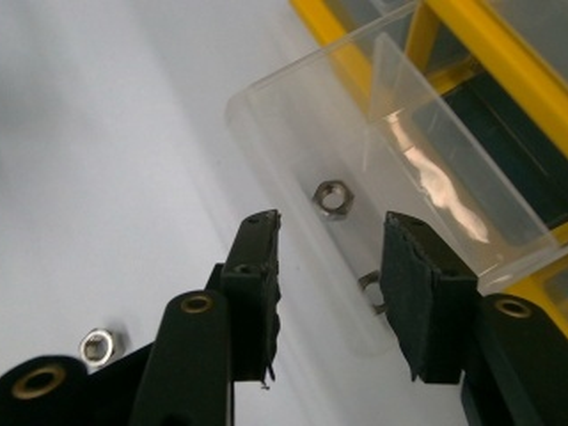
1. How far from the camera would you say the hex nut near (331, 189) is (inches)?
Depth: 8.5 inches.
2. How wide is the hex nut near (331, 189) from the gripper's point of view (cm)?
2.1 centimetres
